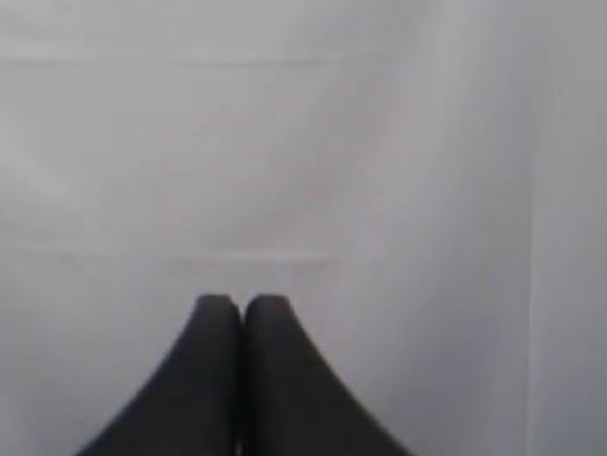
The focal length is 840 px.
| the spot at pixel (230, 346) vs the white curtain at (221, 26) closest | the spot at pixel (230, 346) |
| camera depth of the spot at pixel (351, 150) | 84.8 cm |
| camera range to the spot at pixel (585, 390) | 90.8 cm |
| the spot at pixel (376, 181) observed depth | 85.7 cm |
| the spot at pixel (483, 242) range from camera | 87.0 cm |
| depth to the spot at pixel (517, 51) | 80.2 cm |
